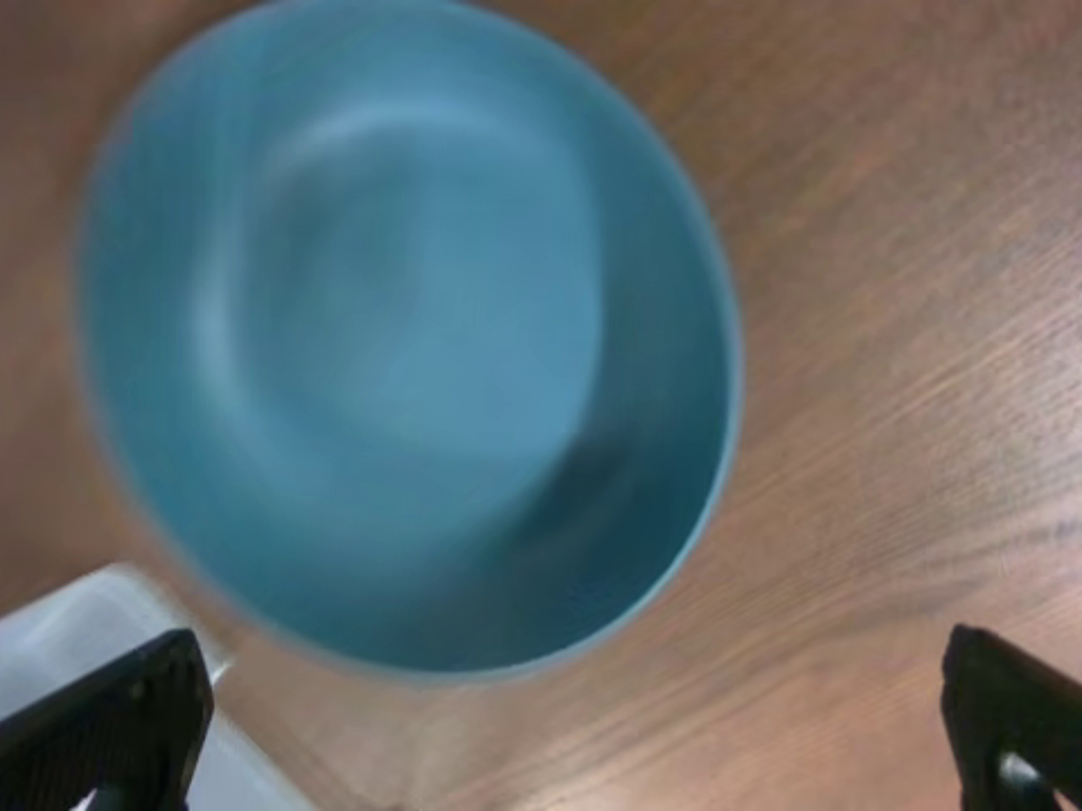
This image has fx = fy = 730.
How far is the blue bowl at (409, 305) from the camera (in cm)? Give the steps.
Real size ≈ 20.6 cm
Edge pixels: (84, 337), (738, 337)
Size in the image = 738 − 84 = 654 px
Depth = focal length × real size ÷ size in the image = 730 × 20.6 ÷ 654 = 23.0 cm
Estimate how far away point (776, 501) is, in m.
0.25
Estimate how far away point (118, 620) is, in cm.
31.5
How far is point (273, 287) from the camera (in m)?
0.25
